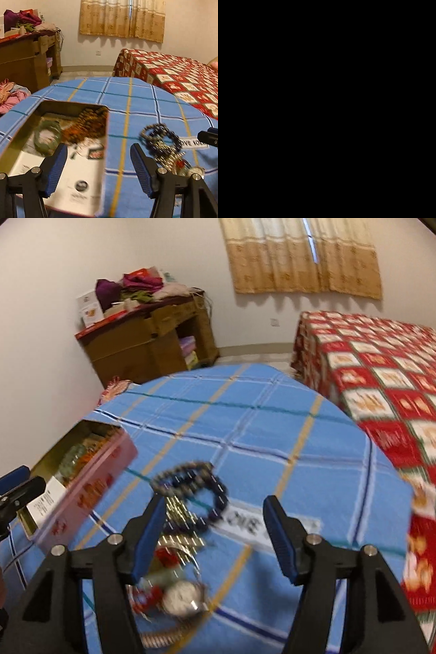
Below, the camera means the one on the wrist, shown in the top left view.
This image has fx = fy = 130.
[request] Which of the two, the round table at 137,103 or the red patterned cover at 189,78, is further from the camera? Answer in a sentence.
[reply] Between the round table at 137,103 and the red patterned cover at 189,78, the more distant from the lens is the red patterned cover.
[request] what is distance of the white leaflet at 88,168 to the camera
A rough figure will do. Answer in a sentence.
[reply] The estimated depth of the white leaflet at 88,168 from the camera is 18 centimeters.
[request] At what distance from the camera does the brown cabinet at 23,62 appear? A rough figure will do. Answer in a sentence.
[reply] The camera is separated from the brown cabinet at 23,62 by 87 centimeters.
